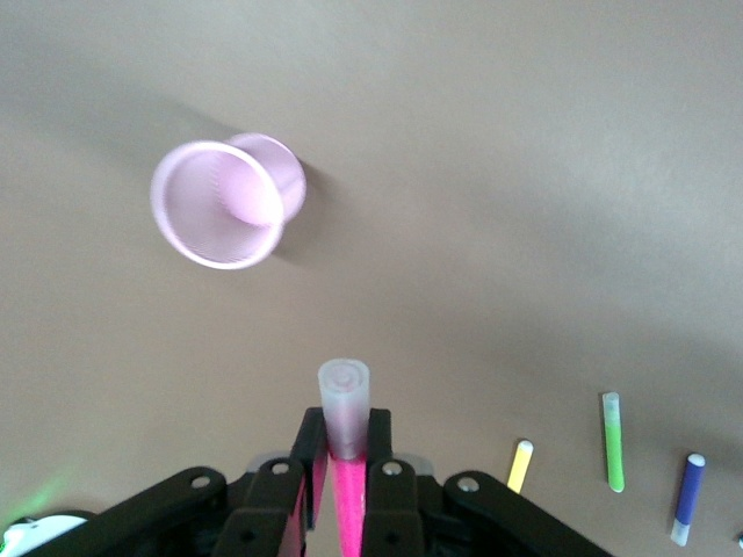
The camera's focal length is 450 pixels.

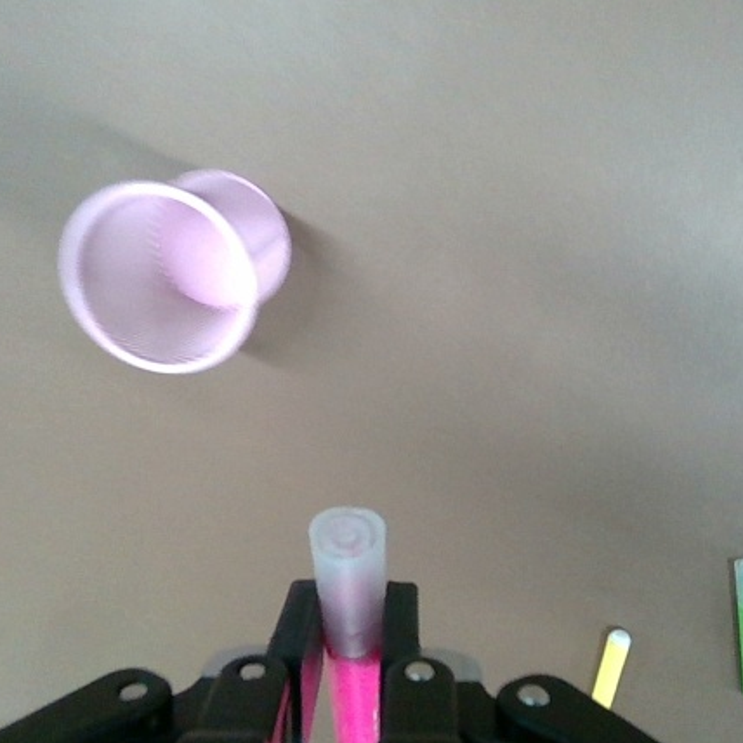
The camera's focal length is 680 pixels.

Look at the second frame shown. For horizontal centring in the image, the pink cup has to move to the right.
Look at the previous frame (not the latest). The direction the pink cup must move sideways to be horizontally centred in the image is right.
